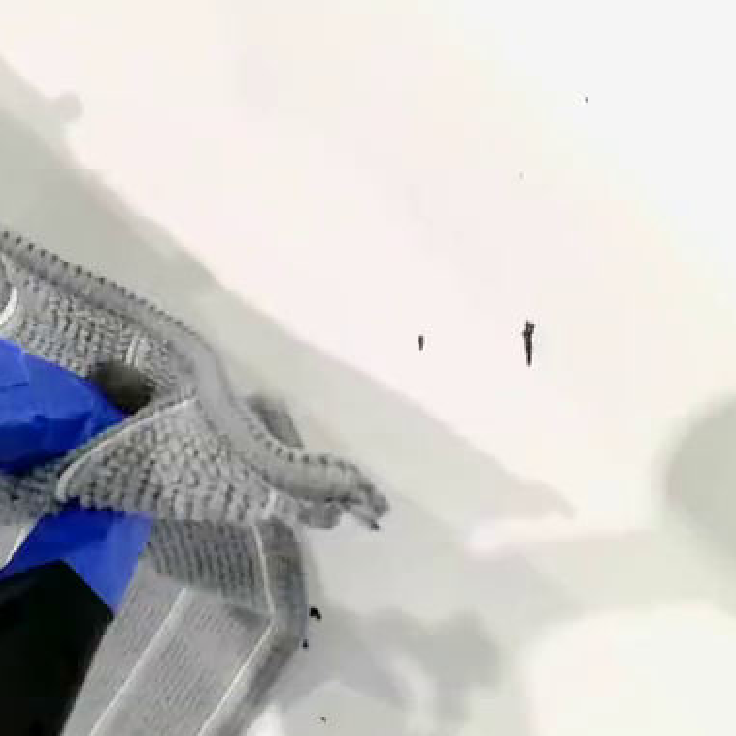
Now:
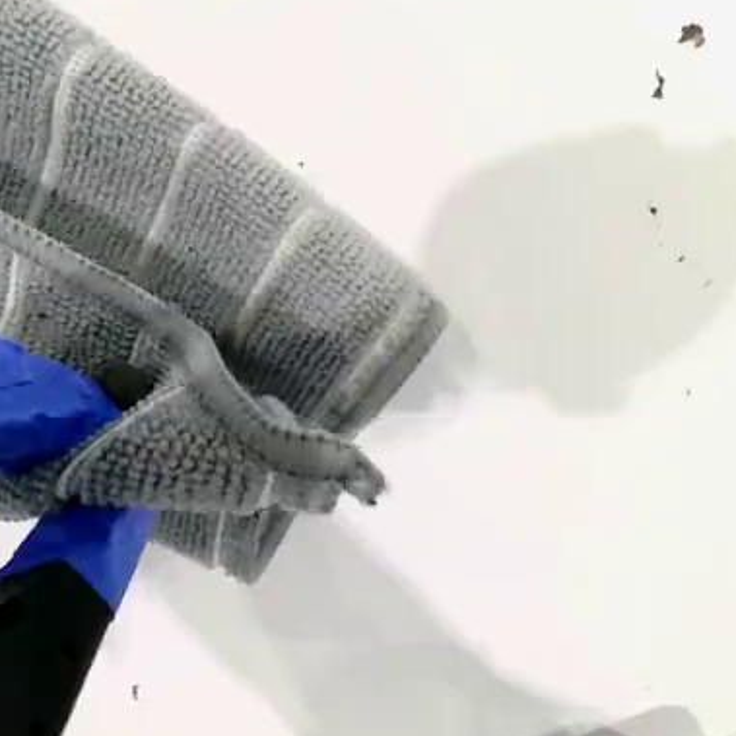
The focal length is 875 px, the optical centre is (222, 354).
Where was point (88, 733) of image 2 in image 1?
out of view
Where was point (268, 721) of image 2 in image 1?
out of view
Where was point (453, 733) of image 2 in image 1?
out of view
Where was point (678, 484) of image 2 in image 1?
out of view
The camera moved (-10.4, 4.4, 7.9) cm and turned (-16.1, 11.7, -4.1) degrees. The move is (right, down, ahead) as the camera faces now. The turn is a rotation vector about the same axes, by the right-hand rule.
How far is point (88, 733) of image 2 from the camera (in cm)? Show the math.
Same point in image 1: out of view, so can't triangulate
Depth ~ 22.6 cm
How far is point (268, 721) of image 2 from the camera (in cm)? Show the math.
Same point in image 1: out of view, so can't triangulate
Depth ~ 20.8 cm
